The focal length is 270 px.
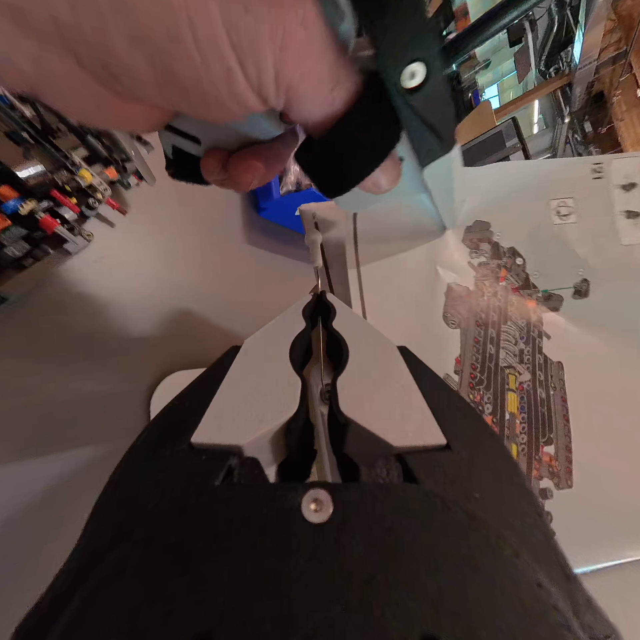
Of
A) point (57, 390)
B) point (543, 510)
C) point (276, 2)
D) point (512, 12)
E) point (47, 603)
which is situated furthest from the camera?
point (512, 12)

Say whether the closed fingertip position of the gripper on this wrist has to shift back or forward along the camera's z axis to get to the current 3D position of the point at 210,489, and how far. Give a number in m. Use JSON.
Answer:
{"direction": "back", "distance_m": 0.101}

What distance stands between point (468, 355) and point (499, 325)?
2.8cm

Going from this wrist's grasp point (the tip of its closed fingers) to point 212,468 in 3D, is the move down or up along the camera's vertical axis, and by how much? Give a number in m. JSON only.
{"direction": "down", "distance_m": 0.047}

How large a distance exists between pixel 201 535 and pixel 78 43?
120mm

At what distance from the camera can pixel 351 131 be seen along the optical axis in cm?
9.4

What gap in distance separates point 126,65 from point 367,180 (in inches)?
3.35

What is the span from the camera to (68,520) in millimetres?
184

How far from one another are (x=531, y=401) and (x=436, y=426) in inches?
4.73

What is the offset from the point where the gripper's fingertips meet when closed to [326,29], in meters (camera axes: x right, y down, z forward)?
(0.001, -0.068, -0.076)

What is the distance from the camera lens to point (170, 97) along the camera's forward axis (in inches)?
3.35

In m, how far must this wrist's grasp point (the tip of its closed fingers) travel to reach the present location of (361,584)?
0.125

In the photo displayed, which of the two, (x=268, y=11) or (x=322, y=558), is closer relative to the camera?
(x=322, y=558)

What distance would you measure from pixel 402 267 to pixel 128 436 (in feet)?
0.813

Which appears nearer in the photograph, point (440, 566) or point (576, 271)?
point (440, 566)

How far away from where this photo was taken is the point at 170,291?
26.7 cm

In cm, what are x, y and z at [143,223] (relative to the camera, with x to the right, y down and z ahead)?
(-17.0, -9.3, 25.9)

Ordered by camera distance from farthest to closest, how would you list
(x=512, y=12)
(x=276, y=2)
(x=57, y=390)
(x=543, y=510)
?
(x=512, y=12), (x=57, y=390), (x=543, y=510), (x=276, y=2)

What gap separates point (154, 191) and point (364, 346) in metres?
0.292

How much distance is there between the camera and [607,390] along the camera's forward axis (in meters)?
0.153

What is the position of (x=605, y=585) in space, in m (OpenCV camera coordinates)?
(0.158, 0.147, 0.148)

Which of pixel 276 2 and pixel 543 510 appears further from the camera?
pixel 543 510

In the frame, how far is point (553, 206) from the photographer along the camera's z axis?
0.164 m

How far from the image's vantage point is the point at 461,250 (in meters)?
0.165

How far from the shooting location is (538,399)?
0.149 m

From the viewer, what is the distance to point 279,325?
0.341 ft

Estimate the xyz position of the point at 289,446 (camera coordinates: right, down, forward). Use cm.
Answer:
(-0.8, 3.4, 7.2)
